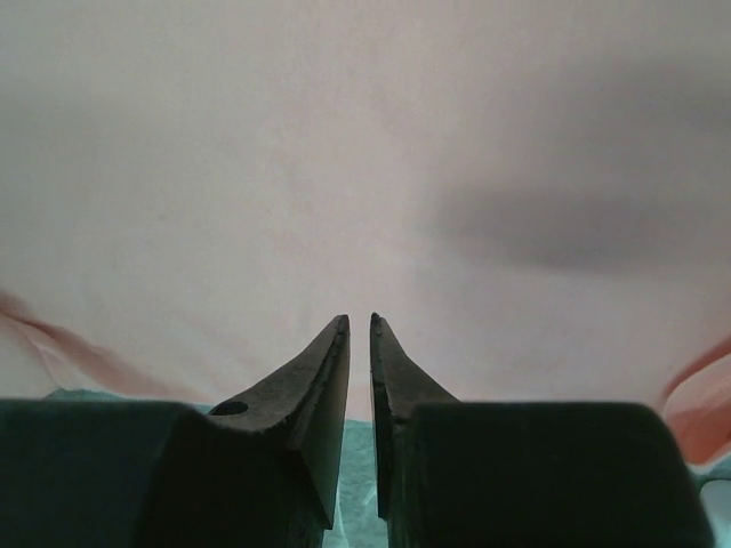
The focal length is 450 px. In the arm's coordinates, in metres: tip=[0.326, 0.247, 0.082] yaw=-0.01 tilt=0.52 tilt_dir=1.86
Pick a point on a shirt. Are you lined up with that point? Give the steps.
Shirt: at (344, 137)
Where the gripper would land: (388, 258)
Offset right in the picture ≈ -0.020 m
Offset up in the picture ≈ 0.055 m
Picture right, in the arm's axes = (cos(yaw), sin(yaw)) = (cos(-0.01), sin(-0.01)) = (1.000, -0.010)
Picture up, in the arm's axes = (-sin(yaw), cos(yaw)) = (0.010, 1.000)
Move = offset right · picture right + offset up · picture up = -0.020 · (1.000, -0.010) + 0.055 · (0.010, 1.000) = (-0.019, 0.055) m
Goal = tip + move = (0.326, 0.247) + (-0.019, 0.055) = (0.307, 0.302) m
Distance to move = √((-0.019)² + 0.055²) = 0.058 m
Lined up (within 0.02 m)? 0.058 ≥ 0.02, so no
